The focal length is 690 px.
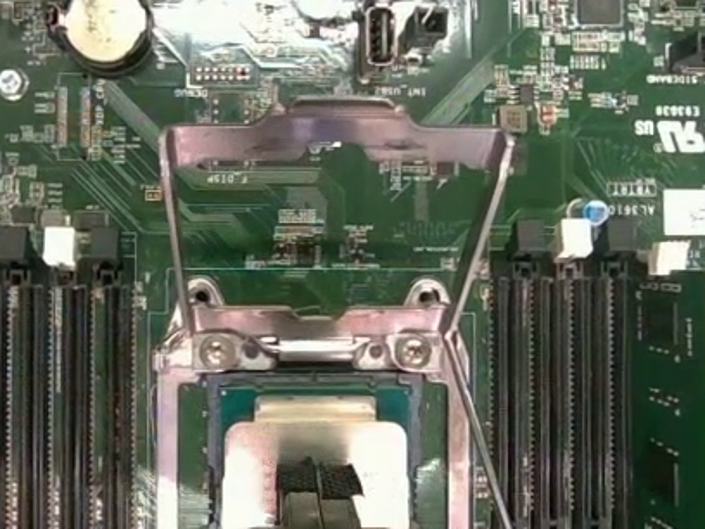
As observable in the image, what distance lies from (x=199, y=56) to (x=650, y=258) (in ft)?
0.383

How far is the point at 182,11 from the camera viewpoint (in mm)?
164

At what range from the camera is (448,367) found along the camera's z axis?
17.2 centimetres

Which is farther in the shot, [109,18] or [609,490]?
[609,490]

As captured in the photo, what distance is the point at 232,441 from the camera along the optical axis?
160 mm

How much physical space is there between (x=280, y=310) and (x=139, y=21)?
0.078 m

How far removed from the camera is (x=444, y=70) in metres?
0.173

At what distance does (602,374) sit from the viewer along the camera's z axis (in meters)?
0.175

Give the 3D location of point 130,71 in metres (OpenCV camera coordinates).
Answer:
(-0.055, -0.048, 0.163)

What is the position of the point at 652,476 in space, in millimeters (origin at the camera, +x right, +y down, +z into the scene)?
(68, 48, 166)

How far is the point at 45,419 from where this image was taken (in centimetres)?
16.0

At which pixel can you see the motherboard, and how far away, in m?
(71, 121), 0.161 m

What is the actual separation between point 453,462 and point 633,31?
118 mm

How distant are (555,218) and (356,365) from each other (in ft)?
0.204

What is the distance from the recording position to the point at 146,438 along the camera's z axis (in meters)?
0.164

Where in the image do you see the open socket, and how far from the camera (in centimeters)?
[182,465], 16.5 centimeters

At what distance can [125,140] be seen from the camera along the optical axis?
16.3 cm
